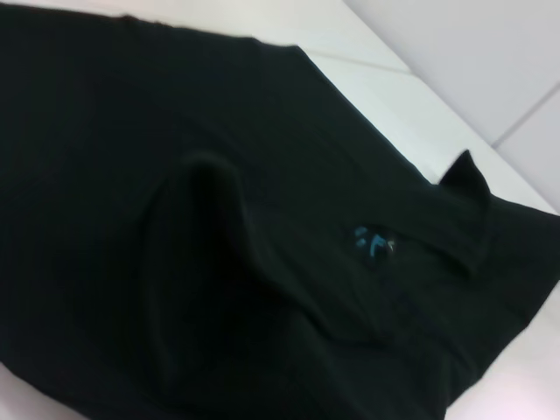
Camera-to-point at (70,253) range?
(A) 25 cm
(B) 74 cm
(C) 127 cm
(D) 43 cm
(A)
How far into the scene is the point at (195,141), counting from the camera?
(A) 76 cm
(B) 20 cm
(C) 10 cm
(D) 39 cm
(D)
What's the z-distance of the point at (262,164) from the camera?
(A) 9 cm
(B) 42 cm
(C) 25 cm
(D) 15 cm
(B)
